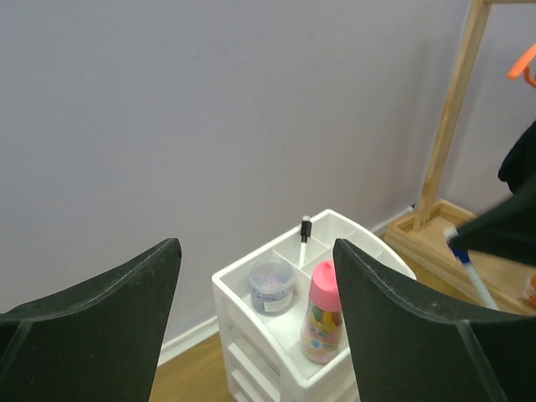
1. does the gripper need to shift right to line up with the white drawer organiser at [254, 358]
No
2. Is 60 centimeters more than the distance from the fingertips to the small jar at [270, 274]?
Yes
3. How much reach is still needed along the approach axis to get level with the white drawer organiser? Measure in centimeters.
5 centimeters
